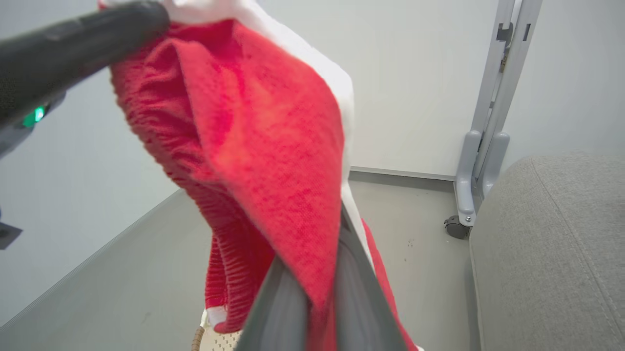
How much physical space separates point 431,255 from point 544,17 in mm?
592

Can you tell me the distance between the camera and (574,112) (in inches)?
21.33

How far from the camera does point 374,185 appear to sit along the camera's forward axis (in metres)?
0.883

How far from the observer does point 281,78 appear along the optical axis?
0.078 m

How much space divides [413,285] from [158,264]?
71.5 cm

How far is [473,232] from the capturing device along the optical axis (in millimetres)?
481

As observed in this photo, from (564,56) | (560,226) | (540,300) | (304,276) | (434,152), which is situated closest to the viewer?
(304,276)

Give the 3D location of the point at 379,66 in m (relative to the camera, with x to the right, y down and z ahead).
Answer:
(0.188, -0.301, 0.659)

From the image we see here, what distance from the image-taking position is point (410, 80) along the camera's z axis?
64.9 centimetres

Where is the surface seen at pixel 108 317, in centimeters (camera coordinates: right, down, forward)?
(-51.5, 36.4, 58.5)

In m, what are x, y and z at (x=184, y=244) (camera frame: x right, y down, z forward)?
(-0.408, 0.225, 0.765)

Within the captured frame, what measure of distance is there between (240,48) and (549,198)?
40.9 cm

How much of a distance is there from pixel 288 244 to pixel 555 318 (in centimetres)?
31.2

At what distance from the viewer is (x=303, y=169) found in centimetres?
7.4

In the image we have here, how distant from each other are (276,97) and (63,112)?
776 millimetres

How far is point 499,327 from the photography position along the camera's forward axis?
302 mm

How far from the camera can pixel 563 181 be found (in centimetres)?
30.7

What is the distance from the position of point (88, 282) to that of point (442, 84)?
1159mm

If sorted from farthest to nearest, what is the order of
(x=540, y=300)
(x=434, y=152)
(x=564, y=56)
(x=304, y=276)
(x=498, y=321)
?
(x=434, y=152) → (x=564, y=56) → (x=498, y=321) → (x=540, y=300) → (x=304, y=276)

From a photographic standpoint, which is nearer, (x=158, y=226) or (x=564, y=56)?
(x=564, y=56)

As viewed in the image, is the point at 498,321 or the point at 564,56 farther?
the point at 564,56

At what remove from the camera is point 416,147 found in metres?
0.742

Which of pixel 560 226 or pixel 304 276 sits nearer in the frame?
pixel 304 276
